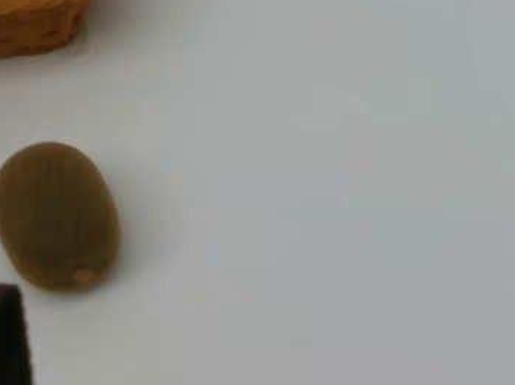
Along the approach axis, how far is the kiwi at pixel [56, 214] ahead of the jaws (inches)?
Looks like 9.7 in.
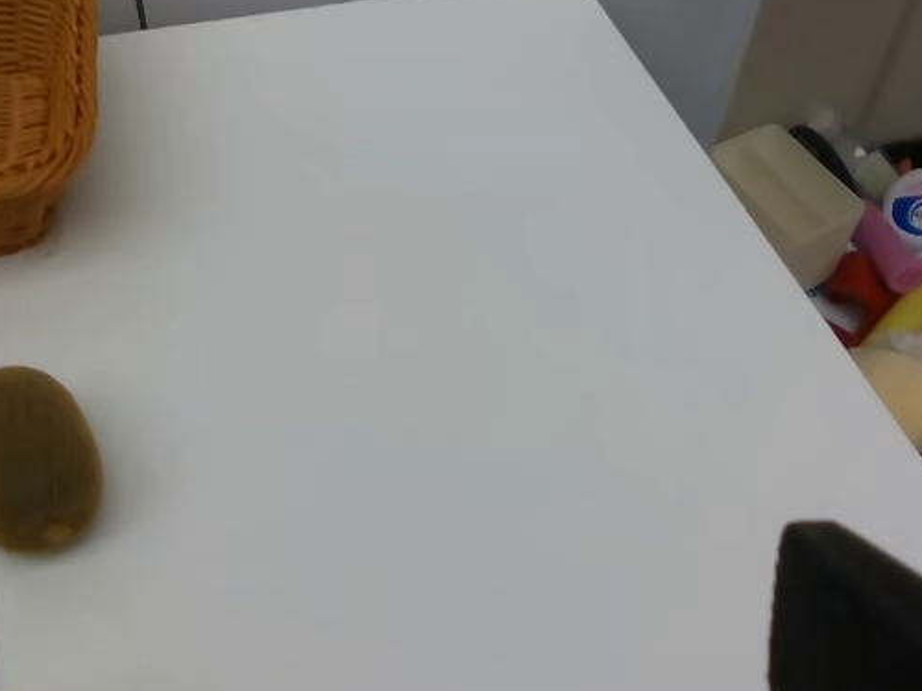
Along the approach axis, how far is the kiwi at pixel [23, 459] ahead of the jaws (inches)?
Looks like 9.7 in.
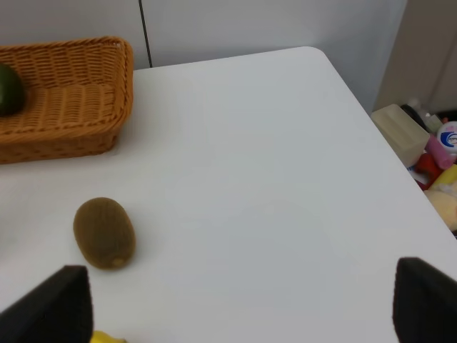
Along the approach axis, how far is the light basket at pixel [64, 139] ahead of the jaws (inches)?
Looks like 14.2 in.
